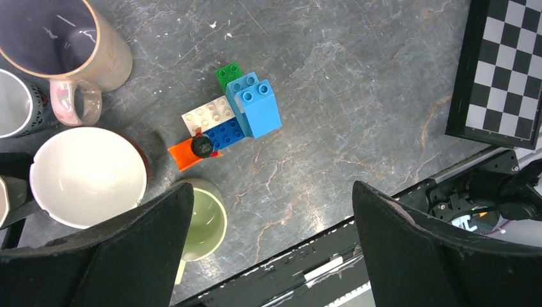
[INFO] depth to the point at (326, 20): 42.0 centimeters
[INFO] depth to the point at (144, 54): 36.8 centimeters
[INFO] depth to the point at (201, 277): 41.0 centimeters
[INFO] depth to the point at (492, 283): 5.4 centimeters
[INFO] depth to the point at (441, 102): 47.7 centimeters
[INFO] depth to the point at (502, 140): 46.6 centimeters
